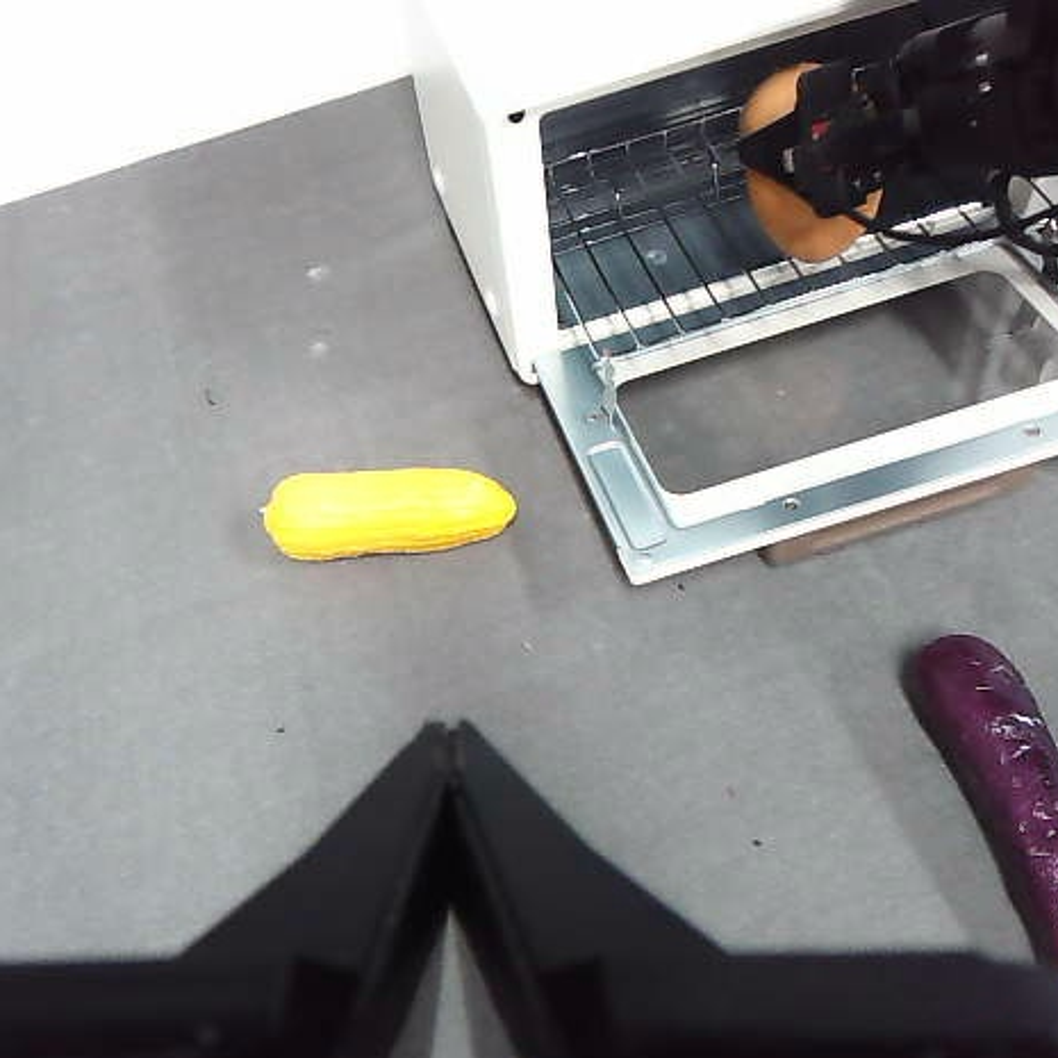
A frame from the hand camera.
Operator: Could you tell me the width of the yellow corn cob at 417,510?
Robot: 4.3 cm, roughly.
